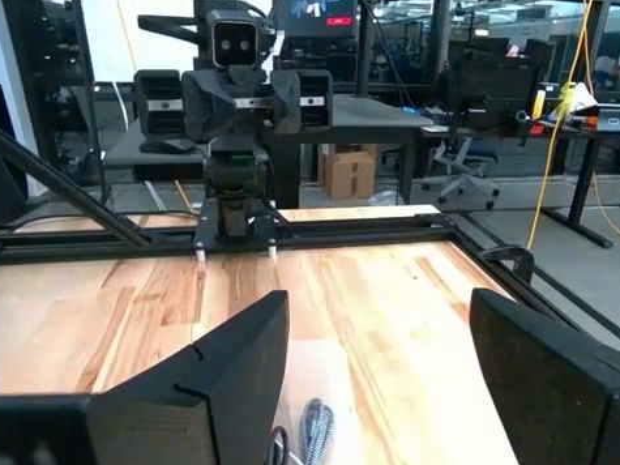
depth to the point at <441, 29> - 3.31 m
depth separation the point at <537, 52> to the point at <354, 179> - 1.16 m
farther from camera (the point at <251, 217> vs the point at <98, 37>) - The point at <98, 37>
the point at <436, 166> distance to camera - 3.38 m
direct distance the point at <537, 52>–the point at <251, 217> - 2.07 m
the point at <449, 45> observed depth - 3.40 m
